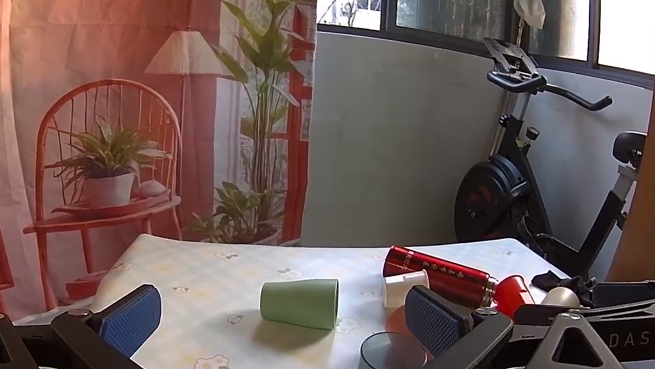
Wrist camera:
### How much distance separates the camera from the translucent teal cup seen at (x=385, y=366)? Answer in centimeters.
approx. 33.5 cm

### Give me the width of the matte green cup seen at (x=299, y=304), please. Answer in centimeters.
approx. 6.4 cm

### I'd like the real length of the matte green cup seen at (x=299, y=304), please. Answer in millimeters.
approx. 107 mm

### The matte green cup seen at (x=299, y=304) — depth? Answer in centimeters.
approx. 50.4 cm

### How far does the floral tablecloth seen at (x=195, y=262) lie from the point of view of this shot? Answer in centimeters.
approx. 68.5 cm

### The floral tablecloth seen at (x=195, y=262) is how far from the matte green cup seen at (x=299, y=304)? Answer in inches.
approx. 10.1 in

